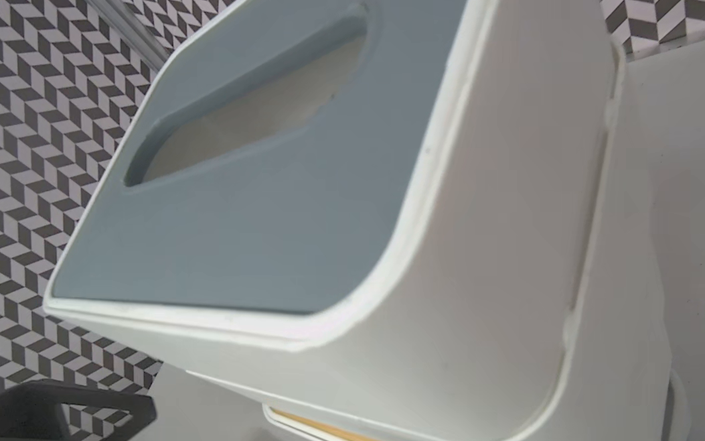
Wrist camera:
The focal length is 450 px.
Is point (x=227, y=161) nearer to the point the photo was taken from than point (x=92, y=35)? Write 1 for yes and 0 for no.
1
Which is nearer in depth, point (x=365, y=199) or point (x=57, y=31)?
point (x=365, y=199)
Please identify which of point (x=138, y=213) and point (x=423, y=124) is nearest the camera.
point (x=423, y=124)
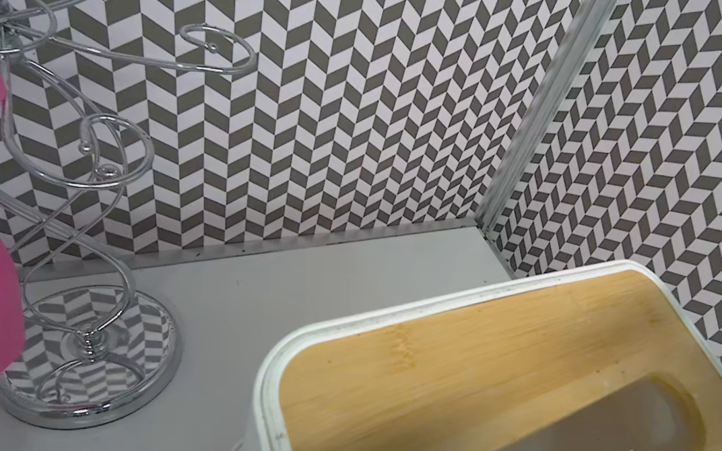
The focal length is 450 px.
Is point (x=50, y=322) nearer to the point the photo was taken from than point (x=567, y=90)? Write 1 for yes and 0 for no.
1
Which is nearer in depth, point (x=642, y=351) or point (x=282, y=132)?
point (x=642, y=351)
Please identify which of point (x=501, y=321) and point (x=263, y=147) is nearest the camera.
point (x=501, y=321)
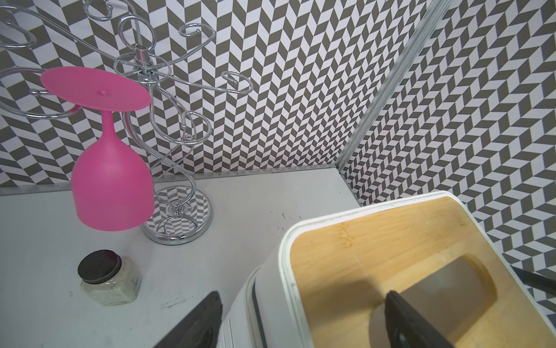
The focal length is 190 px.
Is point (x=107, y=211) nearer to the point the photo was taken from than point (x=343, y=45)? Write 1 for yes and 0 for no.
1
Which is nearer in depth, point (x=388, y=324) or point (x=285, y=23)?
point (x=388, y=324)
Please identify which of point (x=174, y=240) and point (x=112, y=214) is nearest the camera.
point (x=112, y=214)
